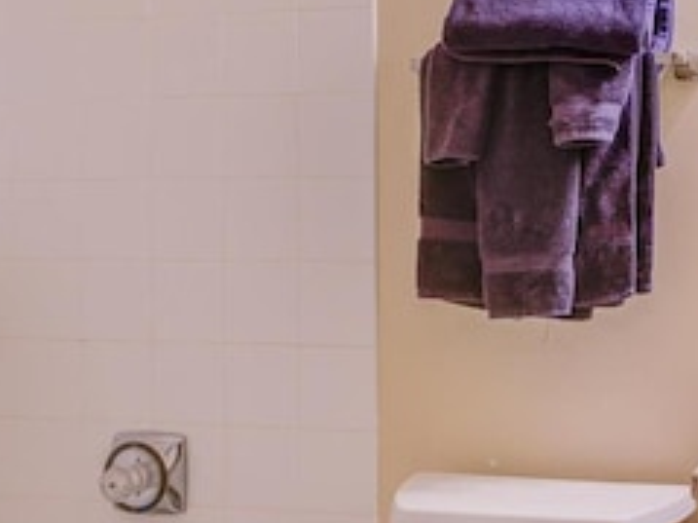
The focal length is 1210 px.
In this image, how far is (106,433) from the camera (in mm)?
2266

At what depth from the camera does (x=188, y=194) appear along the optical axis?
7.20ft

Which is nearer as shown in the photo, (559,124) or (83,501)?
(559,124)

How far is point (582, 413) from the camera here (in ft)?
6.42

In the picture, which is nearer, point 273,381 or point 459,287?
point 459,287

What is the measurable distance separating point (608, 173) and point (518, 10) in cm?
27

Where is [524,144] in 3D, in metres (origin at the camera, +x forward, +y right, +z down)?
(1.73, 0.25, -0.17)

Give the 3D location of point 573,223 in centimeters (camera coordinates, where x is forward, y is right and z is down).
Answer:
(170, 32, -5)

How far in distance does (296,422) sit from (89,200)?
55 centimetres

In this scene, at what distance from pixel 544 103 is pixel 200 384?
0.84 meters

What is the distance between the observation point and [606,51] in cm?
166

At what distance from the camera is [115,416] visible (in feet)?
7.41

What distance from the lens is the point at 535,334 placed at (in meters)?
1.99

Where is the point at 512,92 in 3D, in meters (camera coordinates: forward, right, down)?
(1.75, 0.24, -0.25)

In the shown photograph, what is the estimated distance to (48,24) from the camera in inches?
90.3

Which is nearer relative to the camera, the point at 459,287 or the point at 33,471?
the point at 459,287

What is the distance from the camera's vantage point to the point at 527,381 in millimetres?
1988

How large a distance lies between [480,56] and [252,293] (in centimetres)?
64

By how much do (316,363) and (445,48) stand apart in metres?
0.62

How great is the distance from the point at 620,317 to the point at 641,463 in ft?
0.79

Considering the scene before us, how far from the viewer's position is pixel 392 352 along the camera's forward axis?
2069 mm
